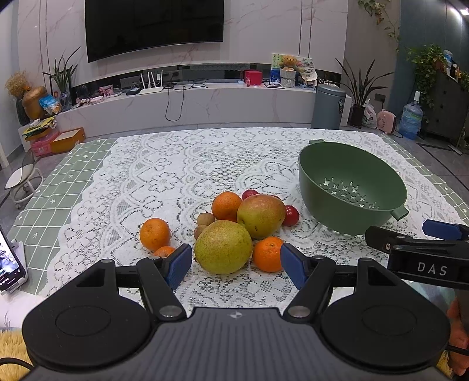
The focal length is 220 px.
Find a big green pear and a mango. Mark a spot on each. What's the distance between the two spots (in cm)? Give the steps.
Big green pear: at (223, 247), depth ≈ 23.9 cm
Mango: at (260, 216), depth ≈ 28.3 cm
Difference across the image ≈ 5.5 cm
Depth difference = 28.3 - 23.9 = 4.4 cm
Total distance = √(difference across the image² + depth difference²) = √(5.5² + 4.4²) = 7.0 cm
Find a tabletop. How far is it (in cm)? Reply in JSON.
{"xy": [88, 176], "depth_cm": 44.4}
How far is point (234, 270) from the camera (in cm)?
25.3
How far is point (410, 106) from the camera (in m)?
1.742
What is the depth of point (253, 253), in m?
0.270
